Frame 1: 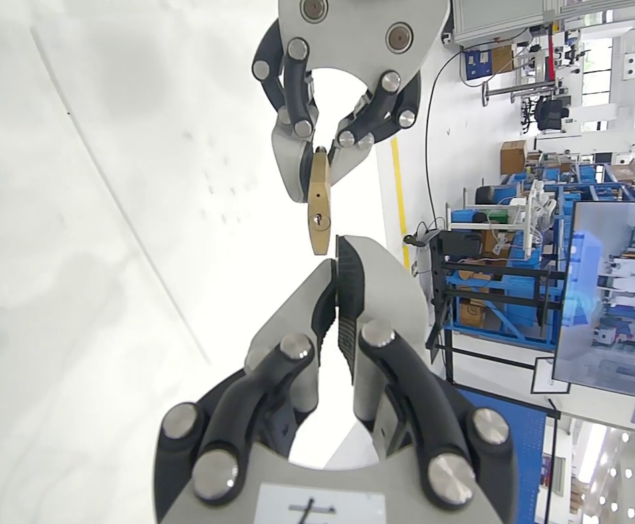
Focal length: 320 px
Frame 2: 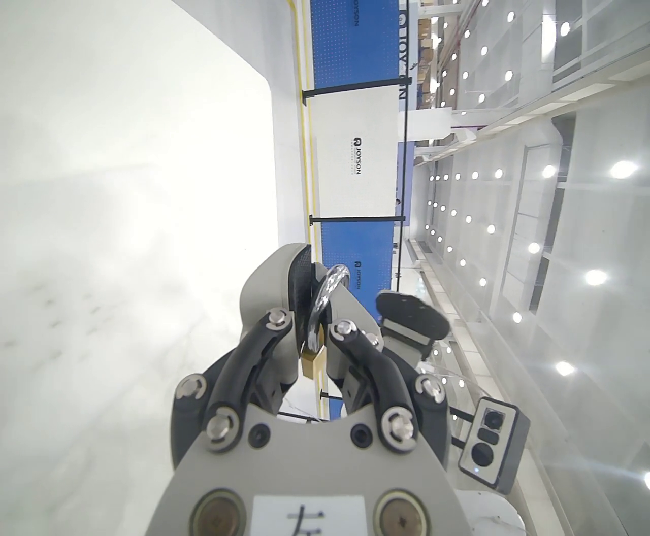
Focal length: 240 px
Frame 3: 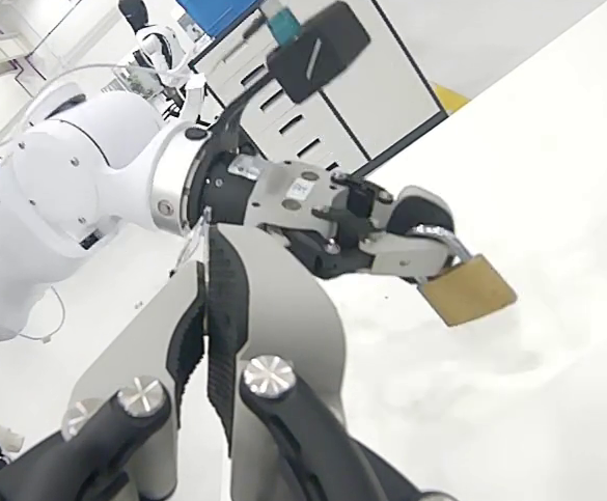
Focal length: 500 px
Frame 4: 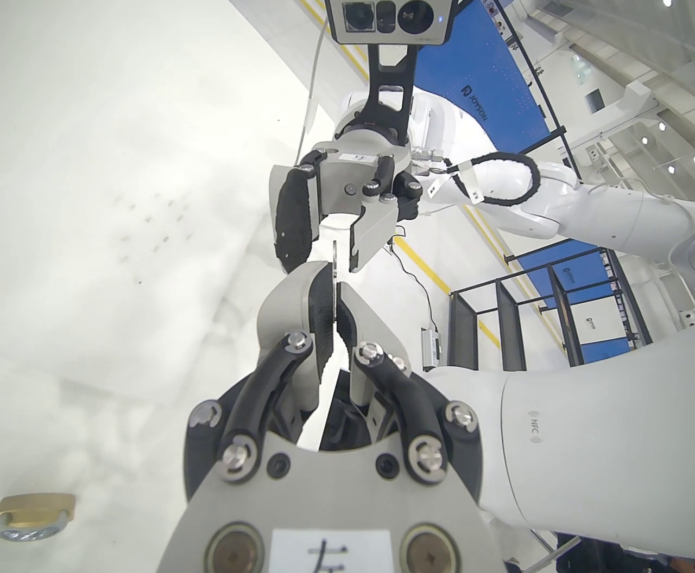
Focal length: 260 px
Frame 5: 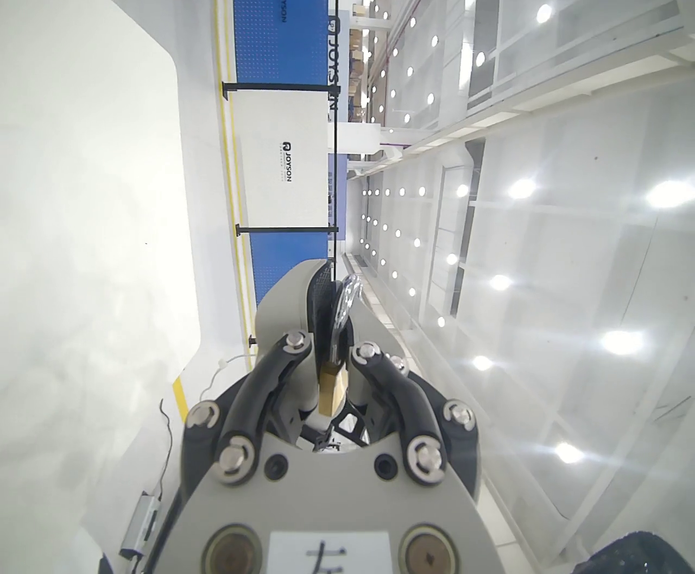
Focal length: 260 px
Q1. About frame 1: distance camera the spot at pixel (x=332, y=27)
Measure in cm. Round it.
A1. 14 cm

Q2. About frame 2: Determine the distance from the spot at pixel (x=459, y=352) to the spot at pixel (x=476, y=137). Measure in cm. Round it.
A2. 925 cm

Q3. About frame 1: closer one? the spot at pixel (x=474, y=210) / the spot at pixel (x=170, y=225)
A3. the spot at pixel (x=170, y=225)

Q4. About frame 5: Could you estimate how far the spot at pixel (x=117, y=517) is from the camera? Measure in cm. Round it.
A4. 110 cm

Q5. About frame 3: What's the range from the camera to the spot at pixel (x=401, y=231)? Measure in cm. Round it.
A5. 33 cm

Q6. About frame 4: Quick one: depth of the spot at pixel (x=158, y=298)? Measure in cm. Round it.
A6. 24 cm

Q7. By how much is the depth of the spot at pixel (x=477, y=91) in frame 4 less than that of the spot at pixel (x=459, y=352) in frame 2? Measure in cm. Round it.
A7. 726 cm

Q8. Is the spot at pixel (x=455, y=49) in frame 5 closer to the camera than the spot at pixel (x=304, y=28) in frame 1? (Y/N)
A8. N

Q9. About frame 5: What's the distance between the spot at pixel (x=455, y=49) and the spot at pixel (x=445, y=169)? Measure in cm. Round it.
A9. 400 cm

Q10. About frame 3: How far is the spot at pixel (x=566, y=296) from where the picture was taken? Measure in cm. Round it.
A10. 35 cm

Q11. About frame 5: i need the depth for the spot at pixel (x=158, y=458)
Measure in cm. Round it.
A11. 148 cm

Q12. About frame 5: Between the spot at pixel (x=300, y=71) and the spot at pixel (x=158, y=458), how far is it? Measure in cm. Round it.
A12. 338 cm

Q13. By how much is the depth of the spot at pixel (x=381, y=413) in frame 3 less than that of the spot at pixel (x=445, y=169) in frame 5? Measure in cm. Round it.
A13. 1023 cm

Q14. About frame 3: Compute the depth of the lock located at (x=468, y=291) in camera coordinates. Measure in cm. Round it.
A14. 36 cm

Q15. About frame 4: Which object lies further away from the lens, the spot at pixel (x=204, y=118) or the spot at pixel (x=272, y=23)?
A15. the spot at pixel (x=272, y=23)

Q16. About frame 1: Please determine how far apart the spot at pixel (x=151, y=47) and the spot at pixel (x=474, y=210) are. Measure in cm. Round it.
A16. 369 cm

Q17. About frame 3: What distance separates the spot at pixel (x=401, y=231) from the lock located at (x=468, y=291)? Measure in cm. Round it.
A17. 7 cm

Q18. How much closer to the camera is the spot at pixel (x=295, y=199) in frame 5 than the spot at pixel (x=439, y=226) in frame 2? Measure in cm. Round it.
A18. 958 cm

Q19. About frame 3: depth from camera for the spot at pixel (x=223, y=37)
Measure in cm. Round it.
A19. 202 cm

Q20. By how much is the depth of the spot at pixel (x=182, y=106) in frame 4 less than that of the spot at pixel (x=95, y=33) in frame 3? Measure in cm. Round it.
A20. 529 cm

